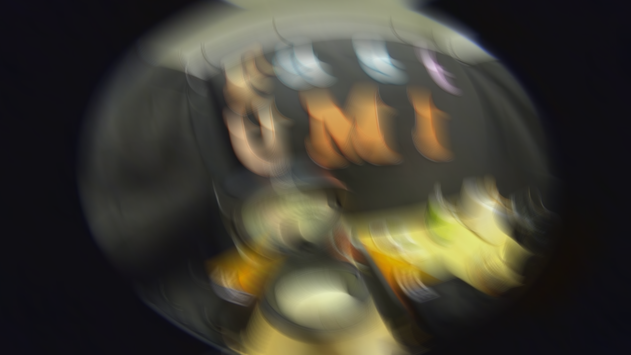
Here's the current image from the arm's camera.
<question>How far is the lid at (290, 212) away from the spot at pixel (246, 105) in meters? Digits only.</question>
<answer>0.717</answer>
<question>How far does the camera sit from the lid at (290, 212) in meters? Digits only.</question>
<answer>0.264</answer>
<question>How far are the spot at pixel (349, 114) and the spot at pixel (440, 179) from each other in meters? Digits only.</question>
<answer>0.562</answer>
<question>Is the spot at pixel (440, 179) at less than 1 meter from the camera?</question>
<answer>yep</answer>
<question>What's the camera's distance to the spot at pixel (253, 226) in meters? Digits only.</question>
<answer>0.259</answer>
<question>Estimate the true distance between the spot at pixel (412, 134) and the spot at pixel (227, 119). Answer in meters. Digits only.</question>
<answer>0.945</answer>
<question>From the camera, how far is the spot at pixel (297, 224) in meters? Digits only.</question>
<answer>0.293</answer>
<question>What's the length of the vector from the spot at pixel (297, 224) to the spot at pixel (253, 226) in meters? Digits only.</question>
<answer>0.083</answer>
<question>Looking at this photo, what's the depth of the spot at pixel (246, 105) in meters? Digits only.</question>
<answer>0.670</answer>
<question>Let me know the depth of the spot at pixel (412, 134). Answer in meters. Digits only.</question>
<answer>0.580</answer>
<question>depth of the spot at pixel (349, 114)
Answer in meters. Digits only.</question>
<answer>0.597</answer>
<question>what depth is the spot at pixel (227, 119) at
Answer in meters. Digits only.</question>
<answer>0.716</answer>
